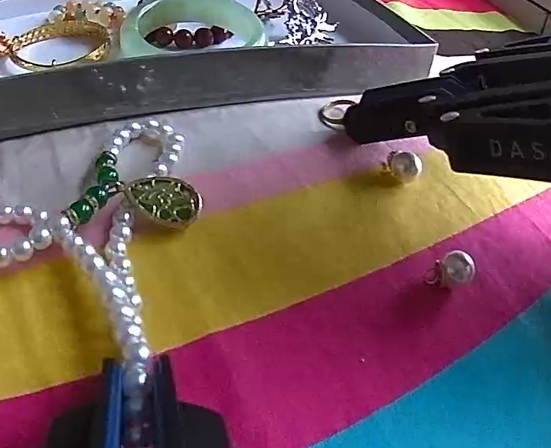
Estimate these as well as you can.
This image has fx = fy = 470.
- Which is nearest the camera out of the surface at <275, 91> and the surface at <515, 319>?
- The surface at <515, 319>
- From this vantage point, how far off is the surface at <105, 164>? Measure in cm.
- 17.4 centimeters
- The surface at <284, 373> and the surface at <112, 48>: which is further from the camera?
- The surface at <112, 48>
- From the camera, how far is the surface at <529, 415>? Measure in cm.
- 14.2 centimeters
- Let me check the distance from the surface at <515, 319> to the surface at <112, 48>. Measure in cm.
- 24.6 centimeters
